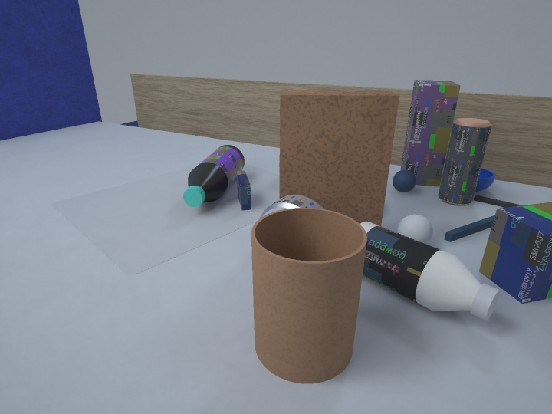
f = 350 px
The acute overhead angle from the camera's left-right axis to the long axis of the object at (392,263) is 47 degrees.
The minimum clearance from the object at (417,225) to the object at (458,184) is 0.146 meters.
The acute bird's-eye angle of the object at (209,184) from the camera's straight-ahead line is 9 degrees.
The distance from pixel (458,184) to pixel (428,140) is 0.107 meters.
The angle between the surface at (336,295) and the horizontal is 90 degrees.
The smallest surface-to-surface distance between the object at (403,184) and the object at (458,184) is 0.039 meters.
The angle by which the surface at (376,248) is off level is 48 degrees.
